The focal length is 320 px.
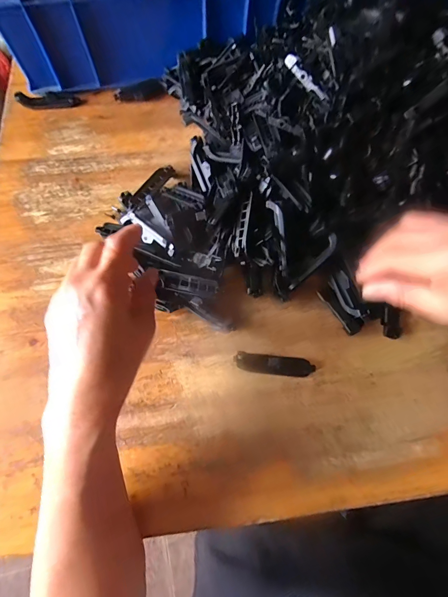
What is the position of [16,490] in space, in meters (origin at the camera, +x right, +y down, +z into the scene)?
(-0.173, 0.160, 0.270)

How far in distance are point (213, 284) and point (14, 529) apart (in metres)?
0.26

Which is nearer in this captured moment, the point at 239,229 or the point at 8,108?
the point at 239,229

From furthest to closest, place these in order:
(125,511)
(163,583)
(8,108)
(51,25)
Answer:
(163,583)
(8,108)
(51,25)
(125,511)

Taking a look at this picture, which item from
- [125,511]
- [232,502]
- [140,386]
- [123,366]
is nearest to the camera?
[123,366]

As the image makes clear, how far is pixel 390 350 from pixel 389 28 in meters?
0.31

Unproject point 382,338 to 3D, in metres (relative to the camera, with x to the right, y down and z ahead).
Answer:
(0.156, 0.039, 0.320)

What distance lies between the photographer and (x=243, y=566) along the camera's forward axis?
37.8cm

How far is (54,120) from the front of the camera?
1.389 feet

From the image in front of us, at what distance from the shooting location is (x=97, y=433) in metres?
0.20

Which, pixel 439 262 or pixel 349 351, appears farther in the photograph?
pixel 349 351

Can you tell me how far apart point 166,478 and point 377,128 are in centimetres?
37.1

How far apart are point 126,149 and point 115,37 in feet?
0.43

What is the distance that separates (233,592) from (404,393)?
0.30 metres

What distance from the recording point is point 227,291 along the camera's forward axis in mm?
335

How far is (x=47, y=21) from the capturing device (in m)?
0.36

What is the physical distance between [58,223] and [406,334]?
389 millimetres

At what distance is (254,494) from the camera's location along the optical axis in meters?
0.27

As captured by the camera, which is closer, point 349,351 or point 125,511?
point 125,511

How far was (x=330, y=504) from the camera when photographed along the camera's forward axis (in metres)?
0.27

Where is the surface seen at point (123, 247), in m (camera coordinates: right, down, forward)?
(-0.070, -0.035, 0.225)

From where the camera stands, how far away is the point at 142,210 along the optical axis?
355mm

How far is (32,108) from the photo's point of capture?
425 mm
